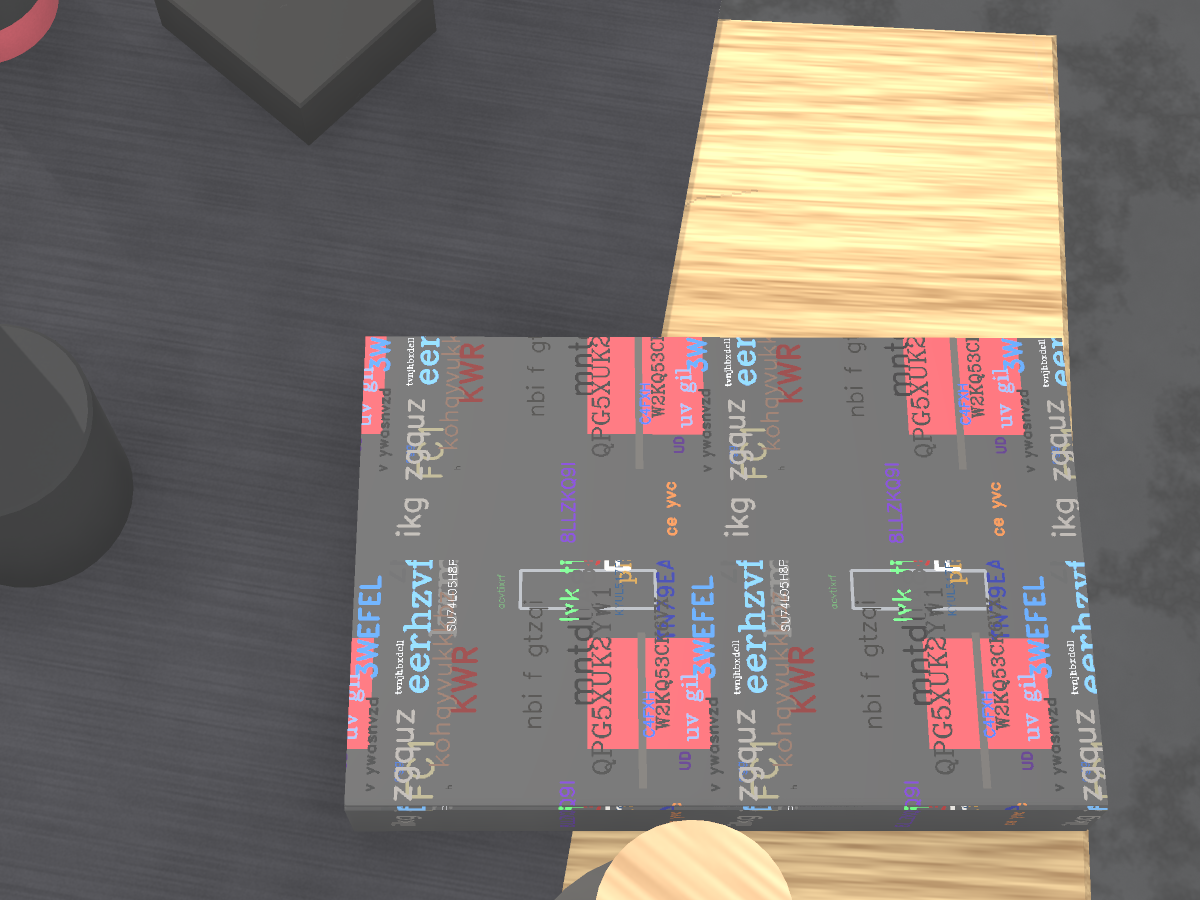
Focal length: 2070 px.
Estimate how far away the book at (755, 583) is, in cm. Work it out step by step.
Physical size ≈ 19.3 cm
Edges: (354, 583), (1085, 583)
Apparent size = 1085 - 354 = 731 px
Depth = focal length × physical size / apparent size = 2070 × 19.3 / 731 = 54.7 cm
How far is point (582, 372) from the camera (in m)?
0.571
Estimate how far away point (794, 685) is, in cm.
53.7
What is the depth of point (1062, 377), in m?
0.571
